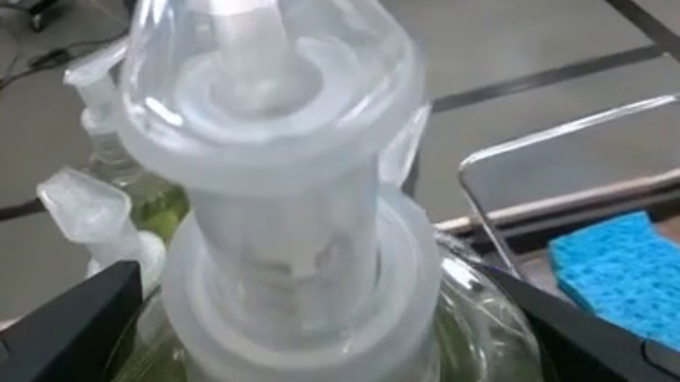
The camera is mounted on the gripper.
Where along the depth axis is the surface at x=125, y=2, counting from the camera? The surface at x=125, y=2 sits about 3213 mm away.
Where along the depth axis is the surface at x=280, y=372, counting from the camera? The surface at x=280, y=372 sits about 66 mm away.
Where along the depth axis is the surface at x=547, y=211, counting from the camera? The surface at x=547, y=211 sits about 455 mm away.
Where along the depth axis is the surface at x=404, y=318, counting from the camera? The surface at x=404, y=318 sits about 71 mm away.
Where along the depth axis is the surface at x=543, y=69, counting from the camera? The surface at x=543, y=69 sits about 2158 mm away.
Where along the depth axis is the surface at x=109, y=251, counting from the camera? The surface at x=109, y=251 sits about 168 mm away.
